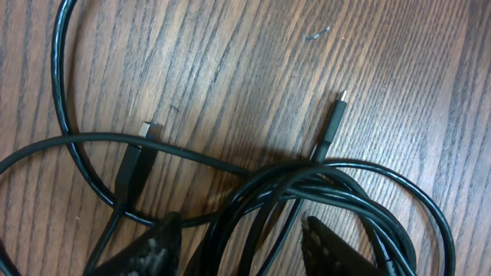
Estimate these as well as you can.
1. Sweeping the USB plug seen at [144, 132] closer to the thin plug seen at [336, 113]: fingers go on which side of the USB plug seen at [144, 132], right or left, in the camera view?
Left
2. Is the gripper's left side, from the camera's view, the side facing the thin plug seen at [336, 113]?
No
